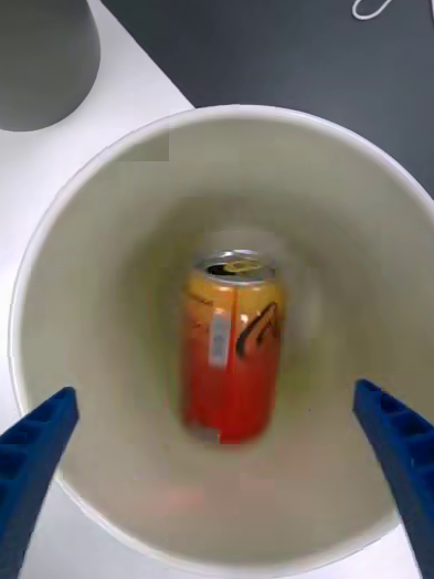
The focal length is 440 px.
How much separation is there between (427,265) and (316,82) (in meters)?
0.866

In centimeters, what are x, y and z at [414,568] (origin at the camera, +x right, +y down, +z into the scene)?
(20.1, 28.4, 44.9)

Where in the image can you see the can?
[234,350]

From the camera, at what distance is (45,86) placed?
14.11 inches

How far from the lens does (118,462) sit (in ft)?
0.773

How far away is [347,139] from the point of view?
0.182 metres

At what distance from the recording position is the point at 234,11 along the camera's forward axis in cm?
94.2

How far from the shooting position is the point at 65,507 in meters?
0.436

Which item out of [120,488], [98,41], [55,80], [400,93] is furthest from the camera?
[400,93]

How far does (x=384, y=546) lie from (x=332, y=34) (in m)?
0.975

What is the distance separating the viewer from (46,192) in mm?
436

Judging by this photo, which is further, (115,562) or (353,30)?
(353,30)

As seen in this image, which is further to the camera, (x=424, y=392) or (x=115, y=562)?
(x=115, y=562)

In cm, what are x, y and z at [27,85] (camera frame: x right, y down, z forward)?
(-15.4, -16.5, 34.1)

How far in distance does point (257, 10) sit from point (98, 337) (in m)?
0.950

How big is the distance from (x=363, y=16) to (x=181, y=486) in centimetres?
106.2

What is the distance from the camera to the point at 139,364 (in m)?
0.314

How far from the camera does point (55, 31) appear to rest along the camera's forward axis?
0.308 metres
